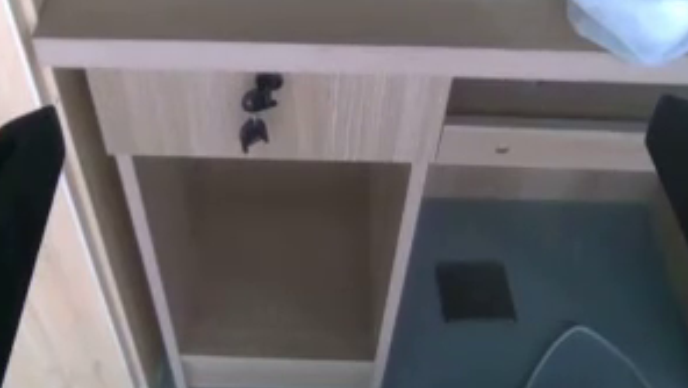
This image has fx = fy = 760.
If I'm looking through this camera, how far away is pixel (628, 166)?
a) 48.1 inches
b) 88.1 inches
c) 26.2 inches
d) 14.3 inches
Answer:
c) 26.2 inches
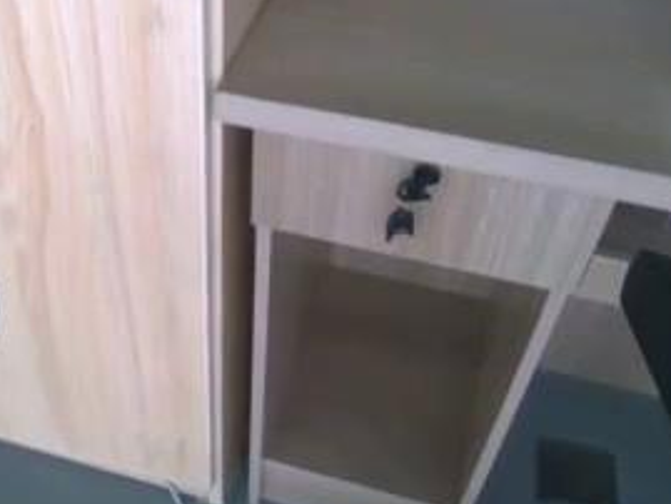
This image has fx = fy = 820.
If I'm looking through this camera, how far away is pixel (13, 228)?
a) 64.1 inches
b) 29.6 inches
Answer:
b) 29.6 inches
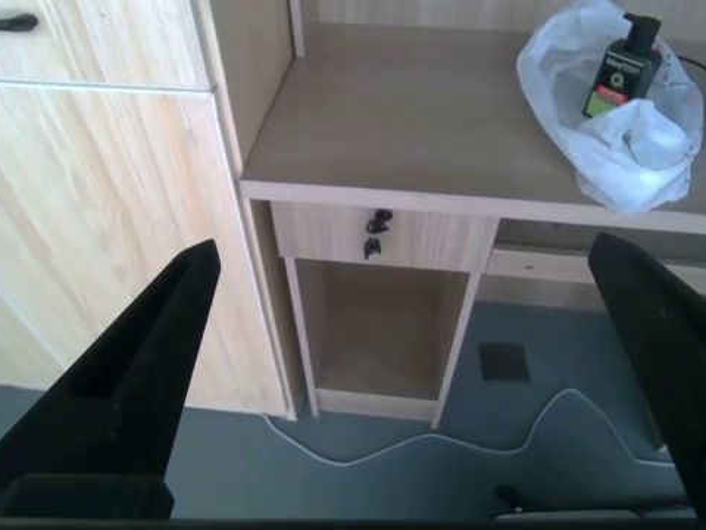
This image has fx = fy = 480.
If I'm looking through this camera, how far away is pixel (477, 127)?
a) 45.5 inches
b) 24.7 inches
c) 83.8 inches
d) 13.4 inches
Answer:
b) 24.7 inches
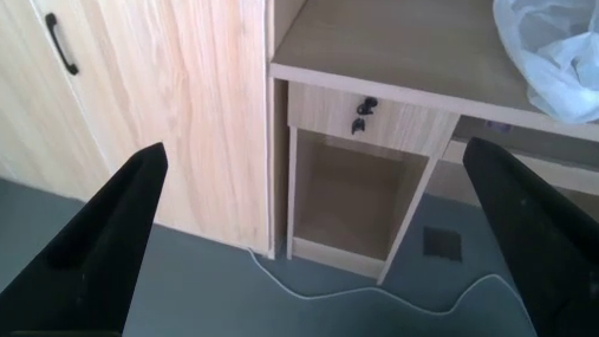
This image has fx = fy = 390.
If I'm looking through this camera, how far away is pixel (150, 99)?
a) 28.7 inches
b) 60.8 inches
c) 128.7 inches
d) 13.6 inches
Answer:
a) 28.7 inches
